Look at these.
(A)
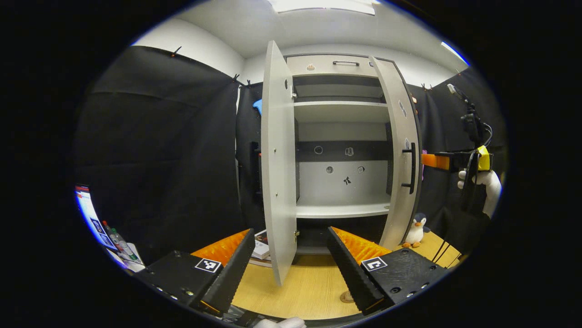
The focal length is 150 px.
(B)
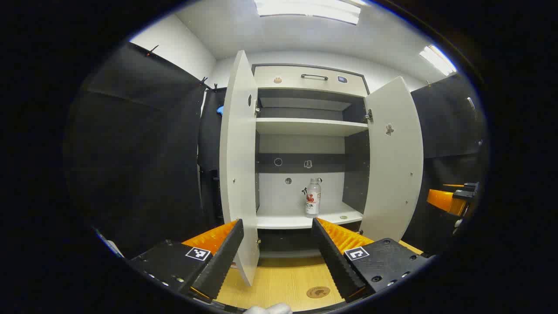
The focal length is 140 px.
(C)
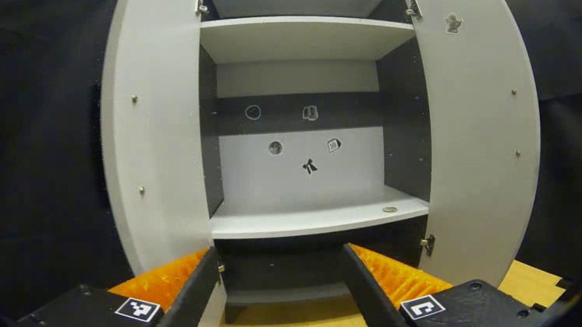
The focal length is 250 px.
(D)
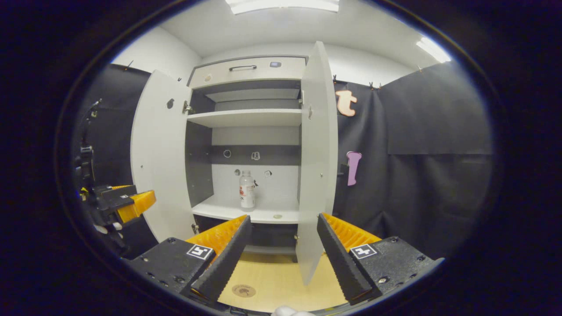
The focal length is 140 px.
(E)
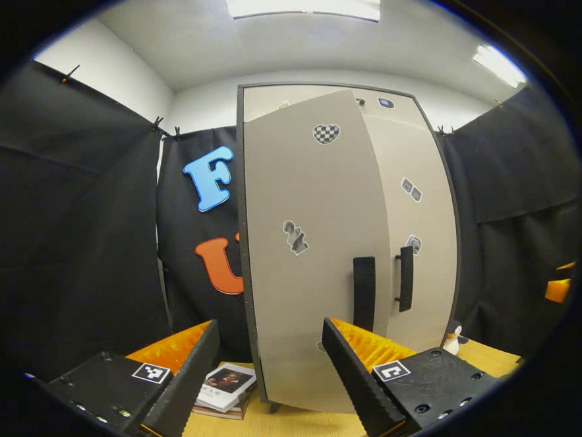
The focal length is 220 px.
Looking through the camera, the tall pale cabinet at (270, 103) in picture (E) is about 43.8 cm away.
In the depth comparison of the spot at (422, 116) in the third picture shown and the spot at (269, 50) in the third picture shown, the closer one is the spot at (422, 116) in the third picture shown.
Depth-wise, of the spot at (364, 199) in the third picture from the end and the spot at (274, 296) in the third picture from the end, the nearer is the spot at (274, 296) in the third picture from the end.
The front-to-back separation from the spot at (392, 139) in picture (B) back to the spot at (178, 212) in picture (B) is 38.1 cm.
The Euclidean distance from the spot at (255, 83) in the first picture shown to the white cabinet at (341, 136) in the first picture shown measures 94.4 cm.
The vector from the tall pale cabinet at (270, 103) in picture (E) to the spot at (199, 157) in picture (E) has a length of 67.6 cm.
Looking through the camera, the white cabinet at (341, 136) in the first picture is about 68.4 cm away.
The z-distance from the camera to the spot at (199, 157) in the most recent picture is 96.7 cm.
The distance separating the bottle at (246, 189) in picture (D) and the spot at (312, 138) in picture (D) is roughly 38.4 cm.
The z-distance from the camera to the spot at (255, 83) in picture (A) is 106.1 cm.
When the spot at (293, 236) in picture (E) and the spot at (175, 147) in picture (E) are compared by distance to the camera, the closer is the spot at (293, 236) in picture (E).
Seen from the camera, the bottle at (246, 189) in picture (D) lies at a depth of 58.1 cm.
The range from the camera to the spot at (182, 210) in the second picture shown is 75.5 cm.
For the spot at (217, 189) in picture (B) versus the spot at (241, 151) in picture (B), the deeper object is the spot at (217, 189) in picture (B).
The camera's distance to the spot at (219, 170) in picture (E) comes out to 96.7 cm.
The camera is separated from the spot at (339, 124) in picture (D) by 100.1 cm.
